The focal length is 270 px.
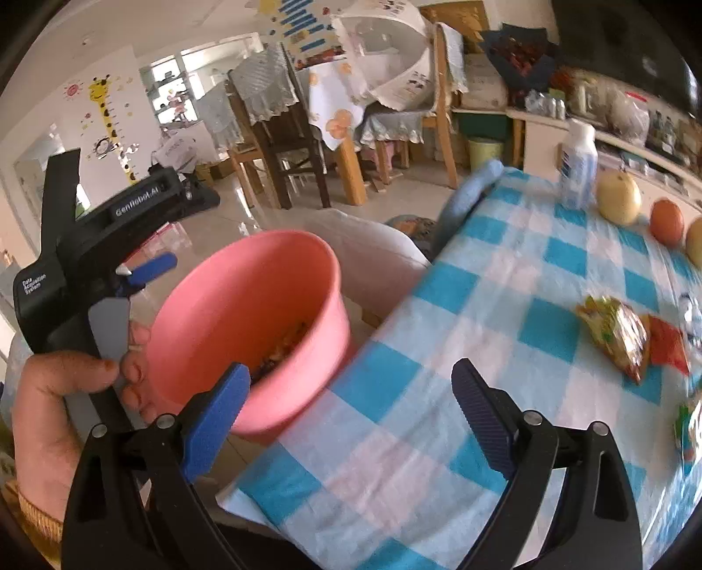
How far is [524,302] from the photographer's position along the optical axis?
20.8 centimetres

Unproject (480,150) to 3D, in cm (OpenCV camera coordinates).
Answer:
(68.3, -74.9, 119.4)

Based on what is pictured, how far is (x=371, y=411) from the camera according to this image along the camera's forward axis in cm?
17.6

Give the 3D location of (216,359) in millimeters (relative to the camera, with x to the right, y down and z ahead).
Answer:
(-169, 86, 296)

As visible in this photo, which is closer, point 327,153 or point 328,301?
point 328,301

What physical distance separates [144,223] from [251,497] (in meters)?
0.193

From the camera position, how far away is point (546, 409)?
0.457 feet

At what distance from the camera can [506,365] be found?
0.174 meters

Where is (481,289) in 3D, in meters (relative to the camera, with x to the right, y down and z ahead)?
(0.119, -0.001, 0.231)

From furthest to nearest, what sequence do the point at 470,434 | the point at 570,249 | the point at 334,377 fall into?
the point at 570,249 → the point at 334,377 → the point at 470,434

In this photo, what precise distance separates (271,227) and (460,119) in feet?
4.063

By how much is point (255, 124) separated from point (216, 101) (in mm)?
317

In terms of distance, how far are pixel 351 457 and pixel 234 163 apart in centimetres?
190.9

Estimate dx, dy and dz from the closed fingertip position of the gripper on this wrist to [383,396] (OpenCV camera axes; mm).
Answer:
(21, 40, 54)

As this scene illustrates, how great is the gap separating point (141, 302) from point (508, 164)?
2310 millimetres

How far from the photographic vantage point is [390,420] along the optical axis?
0.169 metres

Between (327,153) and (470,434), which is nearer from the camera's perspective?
(470,434)

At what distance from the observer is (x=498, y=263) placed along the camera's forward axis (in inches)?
9.81

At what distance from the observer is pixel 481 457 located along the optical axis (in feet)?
0.436

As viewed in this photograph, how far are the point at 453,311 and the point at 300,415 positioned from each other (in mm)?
152

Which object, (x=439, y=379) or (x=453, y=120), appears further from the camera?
(x=453, y=120)

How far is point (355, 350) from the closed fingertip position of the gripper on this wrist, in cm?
11.5

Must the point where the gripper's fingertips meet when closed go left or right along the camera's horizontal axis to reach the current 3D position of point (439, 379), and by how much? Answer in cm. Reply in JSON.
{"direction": "right", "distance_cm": 6.1}

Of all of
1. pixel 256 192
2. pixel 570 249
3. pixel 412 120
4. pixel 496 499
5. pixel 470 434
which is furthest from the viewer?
pixel 256 192

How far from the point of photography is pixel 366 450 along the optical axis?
0.156 metres

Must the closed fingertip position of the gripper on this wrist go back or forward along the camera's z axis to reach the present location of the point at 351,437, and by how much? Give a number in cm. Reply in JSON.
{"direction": "forward", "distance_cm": 3.5}

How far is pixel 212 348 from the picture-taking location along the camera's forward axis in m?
0.293
